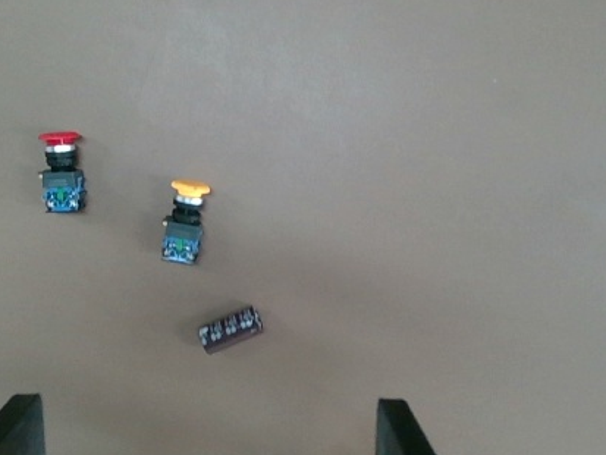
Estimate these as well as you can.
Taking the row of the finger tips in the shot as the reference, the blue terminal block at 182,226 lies above it.
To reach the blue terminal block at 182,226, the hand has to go left.
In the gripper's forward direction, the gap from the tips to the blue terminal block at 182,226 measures 39.8 centimetres.
